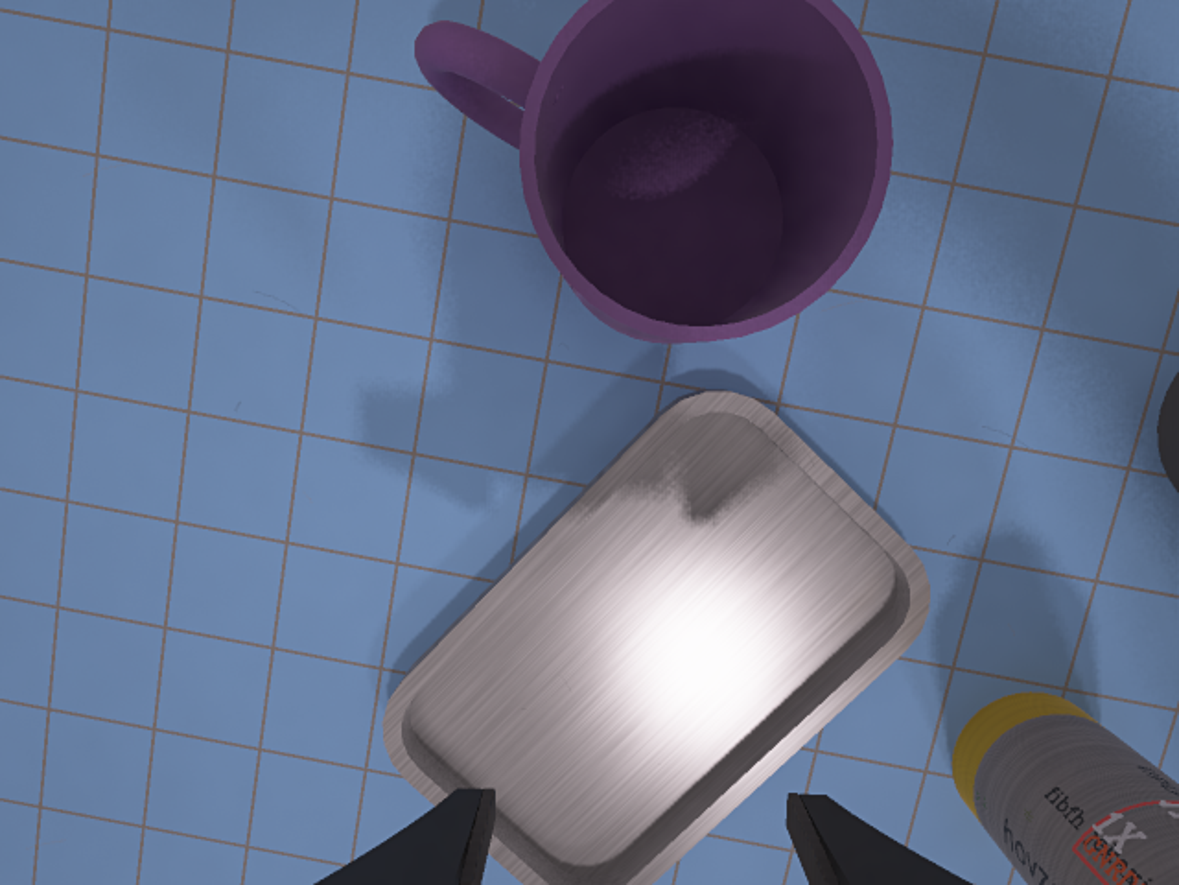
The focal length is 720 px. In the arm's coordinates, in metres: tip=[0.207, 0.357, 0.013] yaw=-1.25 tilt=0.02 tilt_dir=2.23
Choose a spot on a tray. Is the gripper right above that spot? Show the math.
Tray: pixel (660, 648)
Going straight down, the gripper lands at: (630, 634)
Gap right in the image ≈ 0.010 m
Gap up in the image ≈ -0.004 m
Image right, in the arm's axes = (cos(yaw), sin(yaw)) = (cos(-1.25), sin(-1.25)) = (0.315, -0.949)
Image up, in the arm's axes = (-sin(yaw), cos(yaw)) = (0.949, 0.315)
Move = gap right * image right + gap up * image up = 0.010 * (0.315, -0.949) + (-0.004) * (0.949, 0.315) = (-0.001, -0.011) m
New position = tip + move = (0.207, 0.357) + (-0.001, -0.011) = (0.206, 0.346) m
Distance to move = sqrt((-0.001)^2 + (-0.011)^2) = 0.011 m
Lined up (within 0.02 m)? 0.011 < 0.02, so yes
